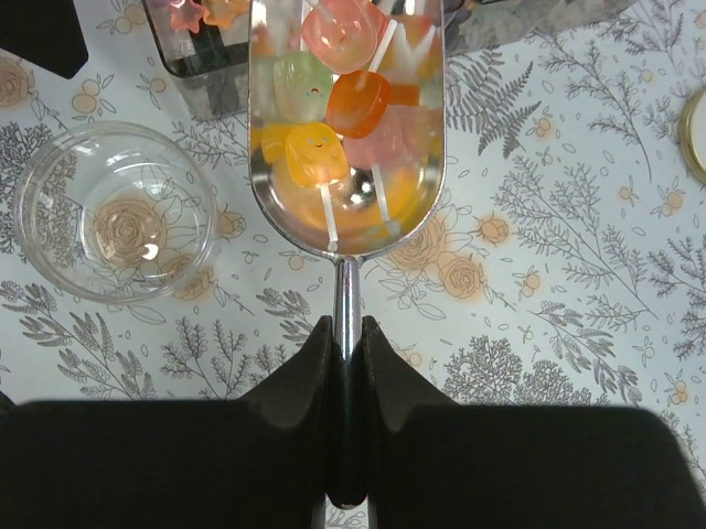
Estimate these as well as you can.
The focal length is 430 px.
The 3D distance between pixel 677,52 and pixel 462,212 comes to 21.2cm.
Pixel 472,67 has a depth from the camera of 28.9cm.
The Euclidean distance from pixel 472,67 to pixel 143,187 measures 22.4cm.
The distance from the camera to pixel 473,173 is 28.8cm.
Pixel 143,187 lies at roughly 25.1cm from the camera.
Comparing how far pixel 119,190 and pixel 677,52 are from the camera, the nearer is pixel 119,190.
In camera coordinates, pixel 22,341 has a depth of 23.8cm.
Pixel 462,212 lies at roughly 28.6cm from the camera.
